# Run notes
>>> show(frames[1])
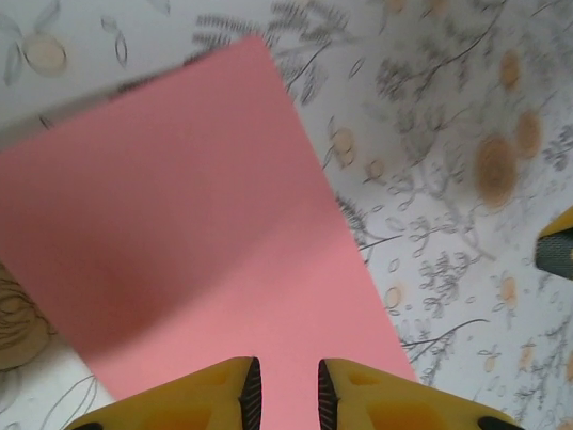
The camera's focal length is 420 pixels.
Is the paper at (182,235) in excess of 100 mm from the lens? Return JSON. {"estimate": true}
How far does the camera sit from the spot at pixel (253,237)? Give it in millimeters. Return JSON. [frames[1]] {"estimate_mm": 137}
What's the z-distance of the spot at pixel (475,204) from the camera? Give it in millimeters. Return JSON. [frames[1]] {"estimate_mm": 209}
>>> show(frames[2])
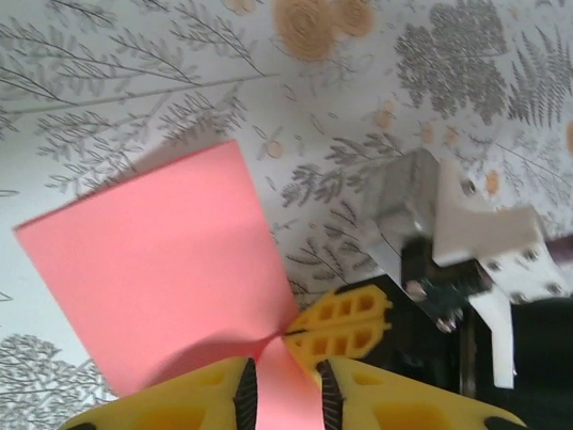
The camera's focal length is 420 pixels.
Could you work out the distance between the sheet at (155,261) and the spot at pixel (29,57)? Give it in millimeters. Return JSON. {"estimate_mm": 96}
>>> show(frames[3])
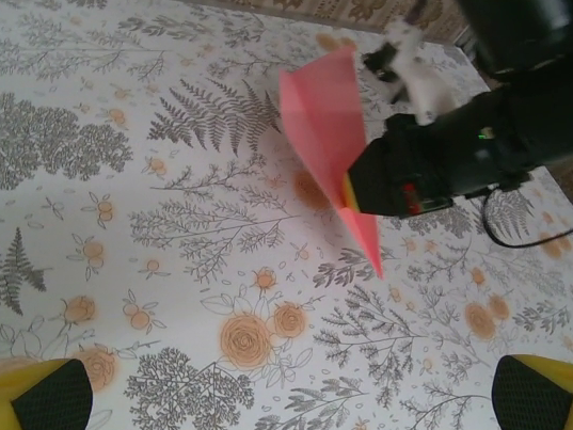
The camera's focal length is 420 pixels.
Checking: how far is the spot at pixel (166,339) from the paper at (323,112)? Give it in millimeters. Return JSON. {"estimate_mm": 225}
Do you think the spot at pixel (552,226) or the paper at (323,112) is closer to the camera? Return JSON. {"estimate": "paper at (323,112)"}
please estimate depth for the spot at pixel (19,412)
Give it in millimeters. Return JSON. {"estimate_mm": 70}
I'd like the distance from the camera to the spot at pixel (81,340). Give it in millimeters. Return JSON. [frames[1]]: {"estimate_mm": 109}
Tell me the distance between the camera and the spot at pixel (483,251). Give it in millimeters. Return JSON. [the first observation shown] {"estimate_mm": 215}
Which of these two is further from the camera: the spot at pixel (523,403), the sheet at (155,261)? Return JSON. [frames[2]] {"estimate": "sheet at (155,261)"}
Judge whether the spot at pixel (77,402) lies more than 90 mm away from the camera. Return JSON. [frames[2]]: {"estimate": true}
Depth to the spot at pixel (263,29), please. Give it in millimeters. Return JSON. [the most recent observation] {"estimate_mm": 530}
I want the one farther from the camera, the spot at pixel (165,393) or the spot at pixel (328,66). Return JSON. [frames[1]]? {"estimate": "spot at pixel (328,66)"}
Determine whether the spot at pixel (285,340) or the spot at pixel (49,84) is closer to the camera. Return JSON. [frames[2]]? {"estimate": "spot at pixel (49,84)"}
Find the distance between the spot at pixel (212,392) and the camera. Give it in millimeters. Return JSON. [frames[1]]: {"estimate_mm": 72}
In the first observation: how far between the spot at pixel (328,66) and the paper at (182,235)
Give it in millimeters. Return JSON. {"estimate_mm": 82}
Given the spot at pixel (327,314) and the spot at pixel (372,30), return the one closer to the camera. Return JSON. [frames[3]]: {"estimate": "spot at pixel (327,314)"}
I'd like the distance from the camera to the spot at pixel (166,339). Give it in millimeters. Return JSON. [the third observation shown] {"estimate_mm": 284}
